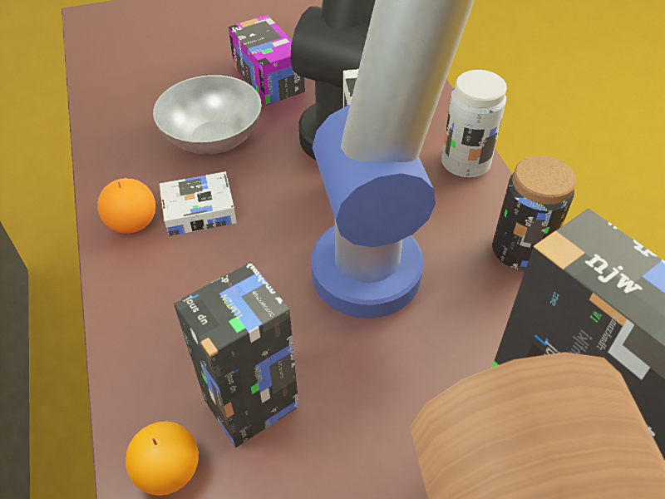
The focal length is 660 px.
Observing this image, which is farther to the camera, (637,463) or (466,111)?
(466,111)

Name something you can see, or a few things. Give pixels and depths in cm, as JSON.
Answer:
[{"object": "jar", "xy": [473, 123], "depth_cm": 85.8}, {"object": "bowl", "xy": [208, 113], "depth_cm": 102.0}, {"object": "box", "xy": [241, 351], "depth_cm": 56.9}]

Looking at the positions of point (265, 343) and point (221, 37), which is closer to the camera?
point (265, 343)

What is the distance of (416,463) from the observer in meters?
0.670

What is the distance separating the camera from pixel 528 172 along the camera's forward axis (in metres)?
0.750

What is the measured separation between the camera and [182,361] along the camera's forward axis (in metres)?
0.748

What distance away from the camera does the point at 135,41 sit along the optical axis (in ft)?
3.823

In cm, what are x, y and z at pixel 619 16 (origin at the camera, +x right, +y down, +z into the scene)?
(107.6, -87.3, 249.0)

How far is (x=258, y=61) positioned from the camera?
0.996m

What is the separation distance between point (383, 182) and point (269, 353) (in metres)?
0.191

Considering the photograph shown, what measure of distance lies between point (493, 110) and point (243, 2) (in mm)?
619

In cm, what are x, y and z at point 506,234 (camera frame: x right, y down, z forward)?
(20.9, -1.7, 79.7)

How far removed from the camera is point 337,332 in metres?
0.772

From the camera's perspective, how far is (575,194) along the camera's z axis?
1.886 meters

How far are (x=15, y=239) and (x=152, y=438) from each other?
4.515 ft

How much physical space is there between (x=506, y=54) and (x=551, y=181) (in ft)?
5.723

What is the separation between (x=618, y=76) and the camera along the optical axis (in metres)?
2.247

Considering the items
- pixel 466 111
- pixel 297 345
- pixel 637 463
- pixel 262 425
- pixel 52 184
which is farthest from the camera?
pixel 52 184
